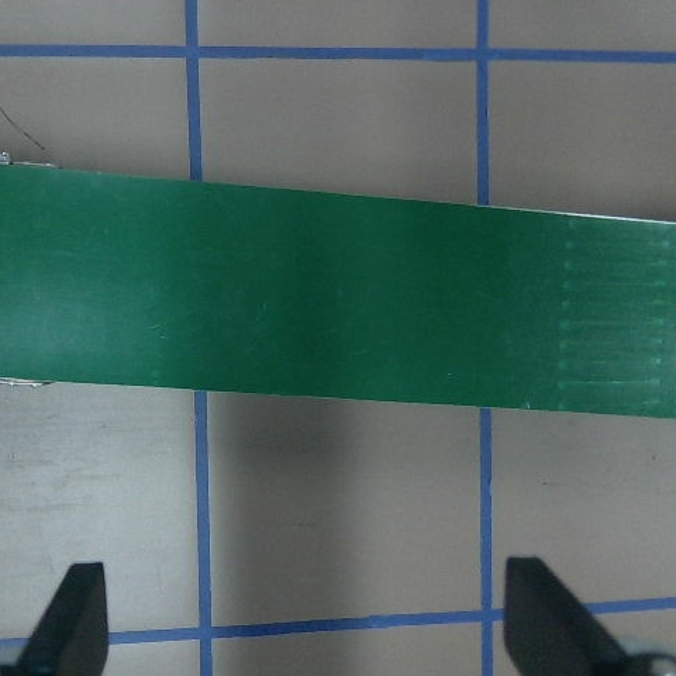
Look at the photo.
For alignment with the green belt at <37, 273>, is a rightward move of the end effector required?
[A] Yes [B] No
[B] No
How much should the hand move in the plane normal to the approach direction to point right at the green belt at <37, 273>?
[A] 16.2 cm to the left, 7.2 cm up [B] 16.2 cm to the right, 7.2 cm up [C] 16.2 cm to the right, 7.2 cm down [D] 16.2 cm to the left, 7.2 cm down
[A] 16.2 cm to the left, 7.2 cm up
